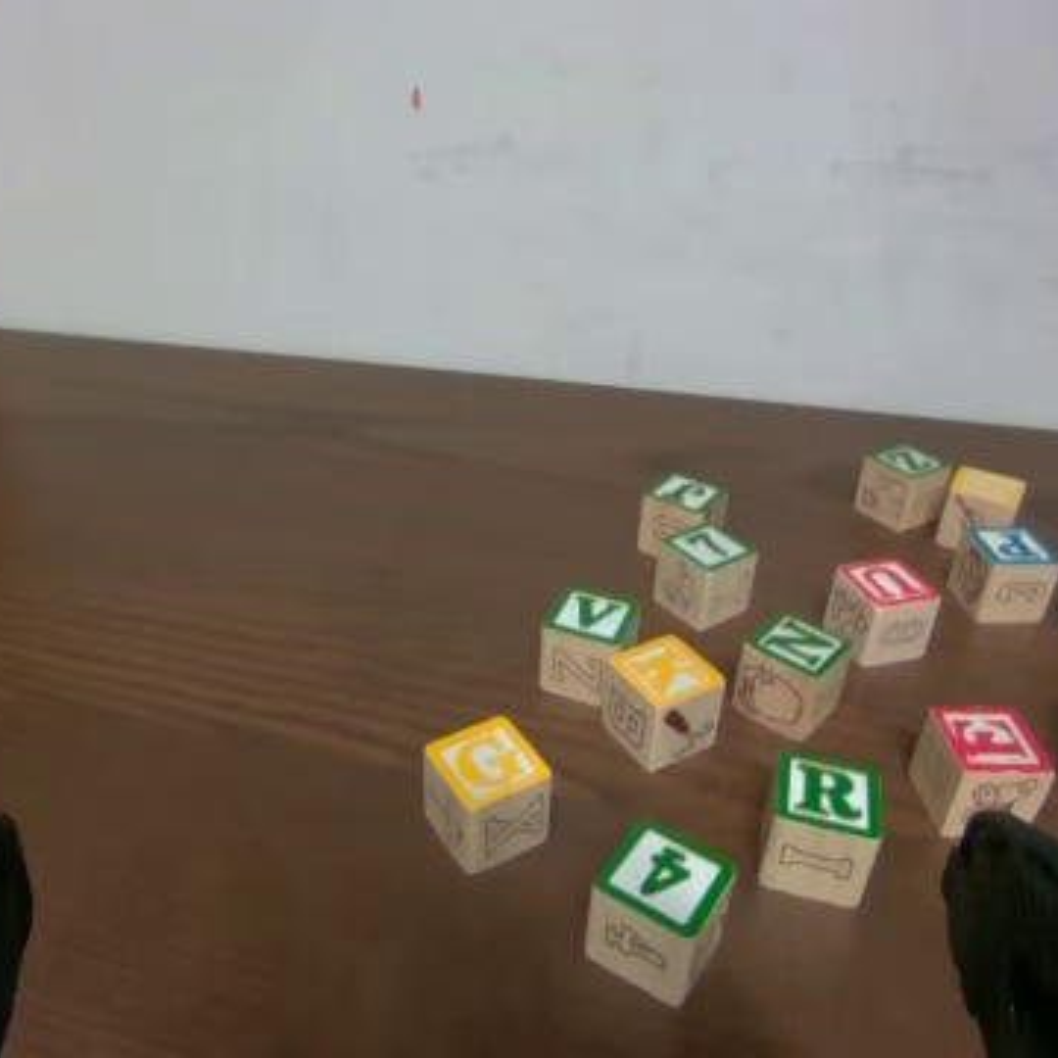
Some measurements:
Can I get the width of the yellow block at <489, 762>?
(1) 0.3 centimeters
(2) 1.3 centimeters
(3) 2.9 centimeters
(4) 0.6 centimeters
3
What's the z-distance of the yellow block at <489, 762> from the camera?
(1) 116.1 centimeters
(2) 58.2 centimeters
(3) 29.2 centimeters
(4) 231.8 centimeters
3
